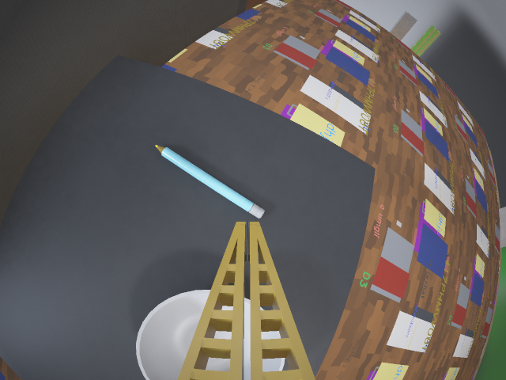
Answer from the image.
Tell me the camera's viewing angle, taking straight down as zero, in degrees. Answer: 22
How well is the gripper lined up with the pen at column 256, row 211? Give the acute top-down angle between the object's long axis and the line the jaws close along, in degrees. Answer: 31
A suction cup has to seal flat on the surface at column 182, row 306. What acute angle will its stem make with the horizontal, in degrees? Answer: 42
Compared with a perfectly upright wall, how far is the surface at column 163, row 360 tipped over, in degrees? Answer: 43
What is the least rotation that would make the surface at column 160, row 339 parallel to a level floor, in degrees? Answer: 45
